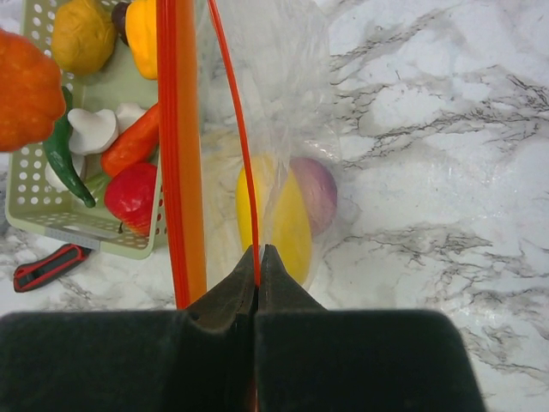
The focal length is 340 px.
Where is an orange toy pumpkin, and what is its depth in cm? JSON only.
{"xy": [31, 94], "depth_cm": 22.1}
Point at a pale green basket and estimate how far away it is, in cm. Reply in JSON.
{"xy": [39, 209], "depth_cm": 41.9}
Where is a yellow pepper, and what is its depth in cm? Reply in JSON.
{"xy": [140, 13], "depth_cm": 33.6}
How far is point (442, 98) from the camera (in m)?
0.32
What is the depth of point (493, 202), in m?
0.31
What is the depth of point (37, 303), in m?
0.49
